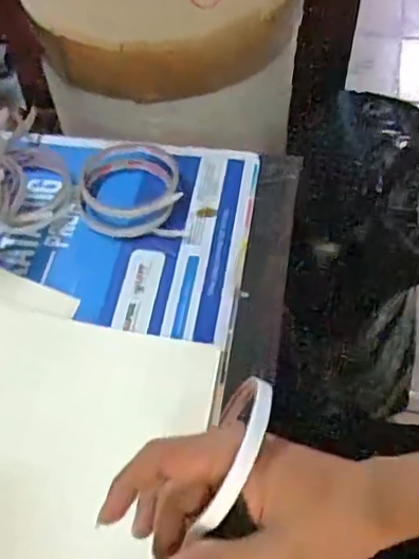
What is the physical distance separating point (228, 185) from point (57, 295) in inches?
6.89

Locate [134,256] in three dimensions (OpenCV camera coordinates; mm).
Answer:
(-60, -18, 498)

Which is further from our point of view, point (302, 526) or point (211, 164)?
point (211, 164)

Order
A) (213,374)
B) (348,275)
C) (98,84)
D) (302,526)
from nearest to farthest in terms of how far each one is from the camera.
(302,526)
(213,374)
(98,84)
(348,275)

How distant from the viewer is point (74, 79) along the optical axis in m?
0.617

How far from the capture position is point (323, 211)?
0.825m

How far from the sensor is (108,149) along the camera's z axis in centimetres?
55.1

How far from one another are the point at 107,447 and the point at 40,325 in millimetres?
100

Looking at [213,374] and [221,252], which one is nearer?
[213,374]

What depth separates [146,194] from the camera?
541 millimetres

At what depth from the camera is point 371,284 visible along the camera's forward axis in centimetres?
88.2

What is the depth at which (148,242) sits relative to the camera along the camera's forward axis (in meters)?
0.497

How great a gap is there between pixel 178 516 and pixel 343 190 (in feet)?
1.948

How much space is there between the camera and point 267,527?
309mm

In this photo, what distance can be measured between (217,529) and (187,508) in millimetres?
22

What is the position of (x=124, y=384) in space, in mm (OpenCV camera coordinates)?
(-60, 74, 440)

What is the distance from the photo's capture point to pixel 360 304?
898 millimetres

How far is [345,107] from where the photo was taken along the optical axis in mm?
902

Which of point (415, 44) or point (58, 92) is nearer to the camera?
point (58, 92)

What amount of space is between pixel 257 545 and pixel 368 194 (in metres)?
0.628

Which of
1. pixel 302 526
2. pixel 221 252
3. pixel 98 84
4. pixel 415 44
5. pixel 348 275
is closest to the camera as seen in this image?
pixel 302 526

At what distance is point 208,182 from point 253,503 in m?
0.290

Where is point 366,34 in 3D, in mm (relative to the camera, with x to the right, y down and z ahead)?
(470, -739, 1922)
